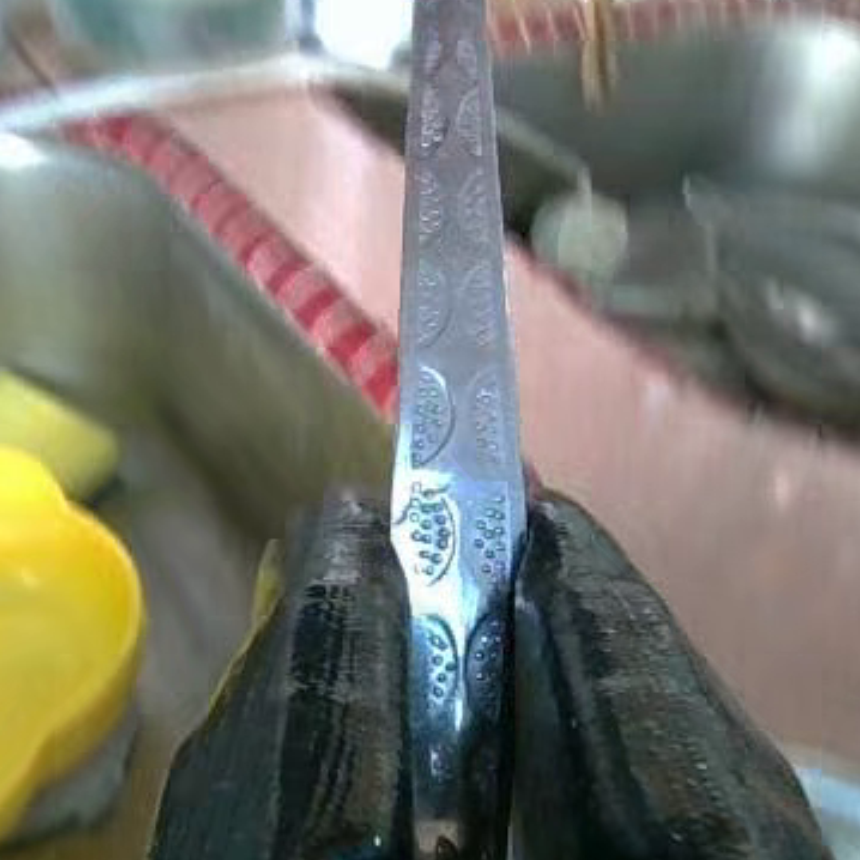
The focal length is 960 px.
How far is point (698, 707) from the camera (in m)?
0.065
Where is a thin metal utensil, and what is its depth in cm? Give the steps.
Position in the image: (461, 487)
Opposite edges: (394, 480), (523, 480)
Apparent size = 523 - 394 = 129 px
Physical size: about 1.2 cm
Distance from the camera = focal length * physical size / apparent size = 960 * 1.2 / 129 = 8.9 cm
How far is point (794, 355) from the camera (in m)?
0.524
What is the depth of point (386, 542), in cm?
8.8
